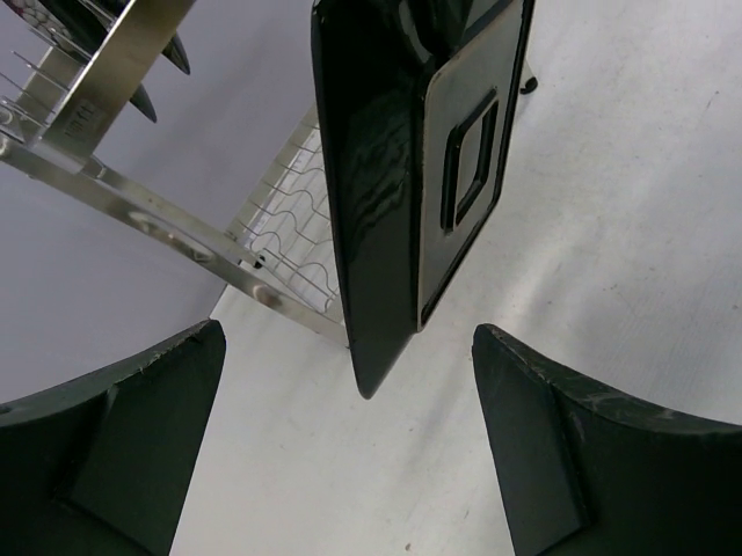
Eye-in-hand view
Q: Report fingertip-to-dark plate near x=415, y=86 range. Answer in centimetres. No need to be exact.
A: It's 9 cm.
